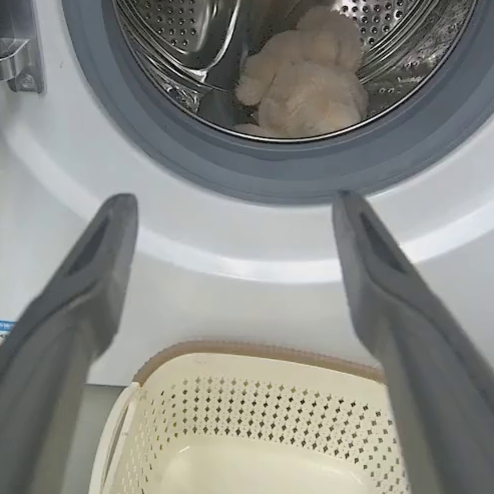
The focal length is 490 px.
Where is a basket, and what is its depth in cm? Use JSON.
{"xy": [247, 462], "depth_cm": 54.4}
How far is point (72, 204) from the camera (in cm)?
42.3
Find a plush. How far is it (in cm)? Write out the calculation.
Pixel: (300, 84)
Edge pixels: (241, 74), (356, 71)
Size in pixels = √((356 − 241)² + (74 − 71)²) = 115 px
Actual size ≈ 15.1 cm
Depth = focal length × actual size / size in pixels = 490 × 15.1 / 115 = 64.3 cm
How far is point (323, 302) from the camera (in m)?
0.479
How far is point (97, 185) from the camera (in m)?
0.430
